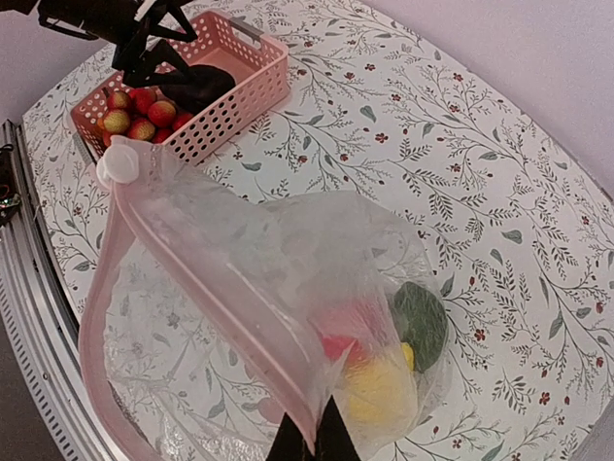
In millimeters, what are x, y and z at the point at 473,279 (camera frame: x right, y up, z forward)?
(195, -58, 351)

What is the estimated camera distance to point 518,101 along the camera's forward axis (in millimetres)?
443

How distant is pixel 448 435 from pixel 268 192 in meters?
0.358

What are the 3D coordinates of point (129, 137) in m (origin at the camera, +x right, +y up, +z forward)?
(-0.238, 0.124, 0.389)

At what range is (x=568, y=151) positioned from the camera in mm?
414

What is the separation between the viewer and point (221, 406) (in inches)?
12.86

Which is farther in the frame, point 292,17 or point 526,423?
point 292,17

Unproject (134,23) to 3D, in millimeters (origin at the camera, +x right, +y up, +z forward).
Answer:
(-187, 224, 277)

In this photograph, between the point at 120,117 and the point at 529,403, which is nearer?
the point at 529,403

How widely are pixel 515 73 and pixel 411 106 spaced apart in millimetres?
192

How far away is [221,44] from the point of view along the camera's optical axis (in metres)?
0.498

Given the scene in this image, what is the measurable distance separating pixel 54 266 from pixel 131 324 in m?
0.172

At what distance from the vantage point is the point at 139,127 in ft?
1.249

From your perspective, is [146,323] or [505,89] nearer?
[146,323]

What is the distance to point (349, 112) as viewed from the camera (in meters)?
0.444

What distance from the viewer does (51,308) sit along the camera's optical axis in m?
0.371

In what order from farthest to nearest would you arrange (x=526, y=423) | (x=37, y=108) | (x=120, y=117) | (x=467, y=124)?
(x=37, y=108)
(x=467, y=124)
(x=120, y=117)
(x=526, y=423)

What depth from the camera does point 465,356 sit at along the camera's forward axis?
32.2 centimetres

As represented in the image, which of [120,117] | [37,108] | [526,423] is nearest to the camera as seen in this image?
[526,423]

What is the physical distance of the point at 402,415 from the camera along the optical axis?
0.300 metres

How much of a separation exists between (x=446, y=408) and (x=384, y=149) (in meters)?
0.326

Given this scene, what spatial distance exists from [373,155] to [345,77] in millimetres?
149

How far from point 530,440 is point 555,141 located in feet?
1.426
